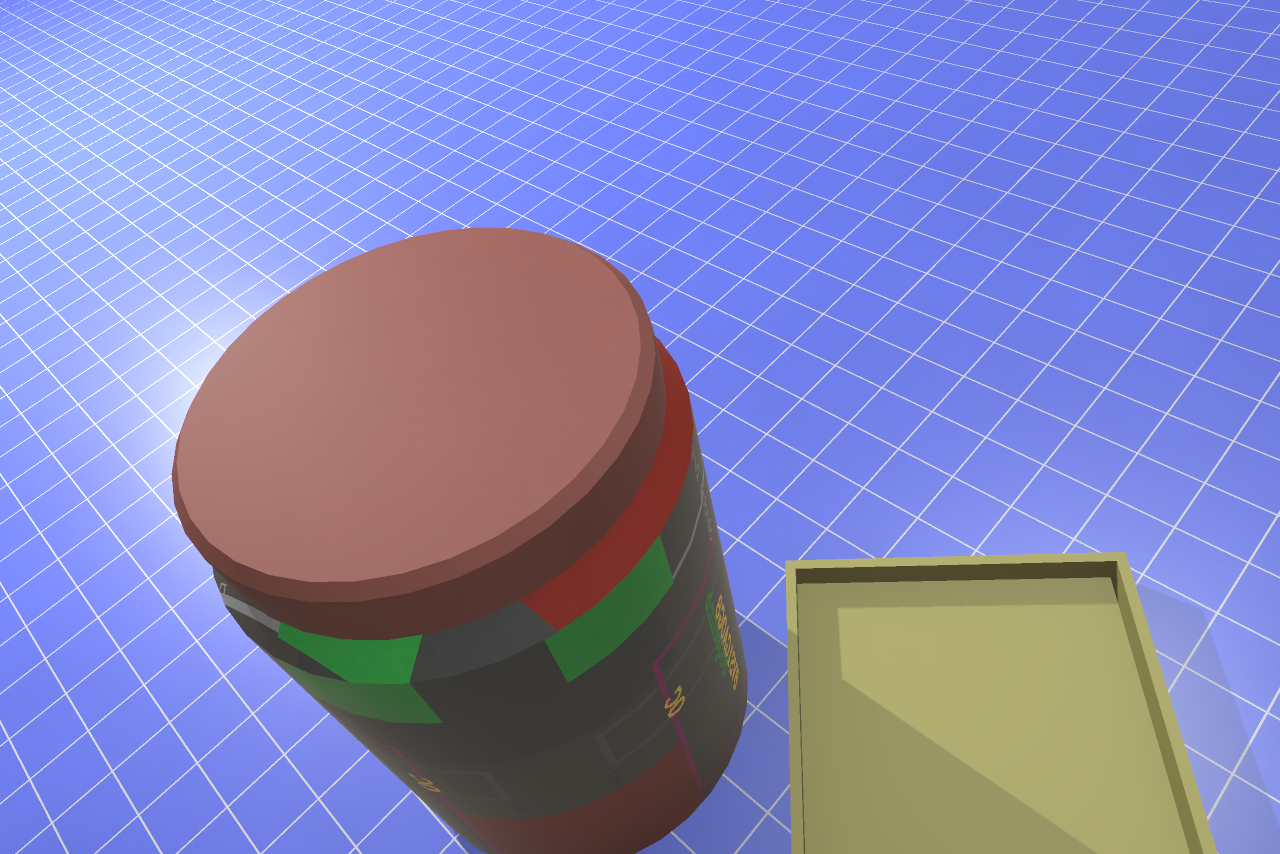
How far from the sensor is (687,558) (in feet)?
0.516

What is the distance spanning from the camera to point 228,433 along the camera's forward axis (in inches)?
5.81

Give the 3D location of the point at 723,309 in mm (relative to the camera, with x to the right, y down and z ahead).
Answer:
(30, -43, 330)

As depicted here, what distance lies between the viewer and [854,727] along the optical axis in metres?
0.219

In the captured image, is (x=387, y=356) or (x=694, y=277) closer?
(x=387, y=356)

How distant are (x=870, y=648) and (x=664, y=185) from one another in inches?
9.03

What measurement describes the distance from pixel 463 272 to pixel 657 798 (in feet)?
0.383

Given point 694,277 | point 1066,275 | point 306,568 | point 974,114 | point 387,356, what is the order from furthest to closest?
1. point 974,114
2. point 694,277
3. point 1066,275
4. point 387,356
5. point 306,568

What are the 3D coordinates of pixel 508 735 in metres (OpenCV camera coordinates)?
(-0.022, 0.052, 0.151)

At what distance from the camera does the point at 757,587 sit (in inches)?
9.94

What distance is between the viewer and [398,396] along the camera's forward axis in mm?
146

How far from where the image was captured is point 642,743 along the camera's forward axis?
0.173 m

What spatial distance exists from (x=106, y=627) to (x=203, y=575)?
0.032 meters

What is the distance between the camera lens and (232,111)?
515 millimetres

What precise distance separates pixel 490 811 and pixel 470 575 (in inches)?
3.07

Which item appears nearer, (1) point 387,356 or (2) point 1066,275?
(1) point 387,356

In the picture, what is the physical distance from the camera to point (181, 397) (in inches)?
13.97

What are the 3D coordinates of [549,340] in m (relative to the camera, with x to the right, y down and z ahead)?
(-0.015, -0.014, 0.148)

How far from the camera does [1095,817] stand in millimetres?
197

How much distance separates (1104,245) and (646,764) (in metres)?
0.247

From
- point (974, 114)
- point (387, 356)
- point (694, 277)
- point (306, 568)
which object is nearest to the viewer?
point (306, 568)

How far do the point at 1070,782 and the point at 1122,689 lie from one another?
2.7 centimetres

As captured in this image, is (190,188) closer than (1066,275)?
No
